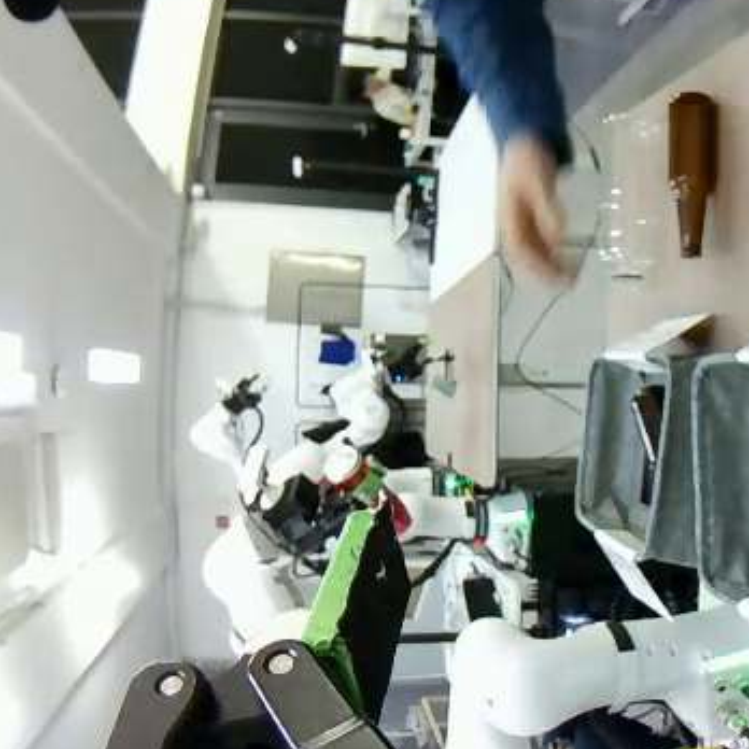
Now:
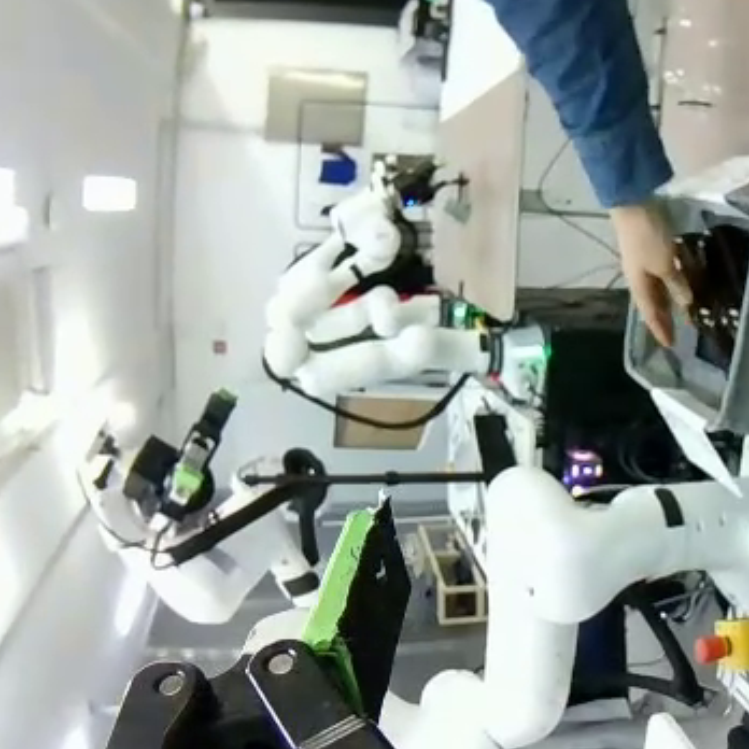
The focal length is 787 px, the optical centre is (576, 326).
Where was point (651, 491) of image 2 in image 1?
[603, 625]
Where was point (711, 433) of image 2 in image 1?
[640, 563]
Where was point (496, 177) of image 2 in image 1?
[477, 352]
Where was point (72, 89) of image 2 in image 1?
[78, 262]
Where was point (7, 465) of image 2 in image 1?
[13, 618]
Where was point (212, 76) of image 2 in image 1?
[213, 257]
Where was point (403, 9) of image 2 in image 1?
[397, 194]
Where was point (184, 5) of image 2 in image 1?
[185, 185]
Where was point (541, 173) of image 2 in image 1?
[518, 347]
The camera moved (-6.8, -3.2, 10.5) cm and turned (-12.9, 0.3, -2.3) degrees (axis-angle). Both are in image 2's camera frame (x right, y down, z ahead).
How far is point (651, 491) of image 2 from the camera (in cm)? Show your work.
Same point in image 1: (603, 625)
Lens distortion: too large to triangulate
Estimated depth ≈ 92.2 cm
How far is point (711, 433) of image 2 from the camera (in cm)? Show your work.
Same point in image 1: (640, 563)
Lens distortion: too large to triangulate
Estimated depth ≈ 71.7 cm
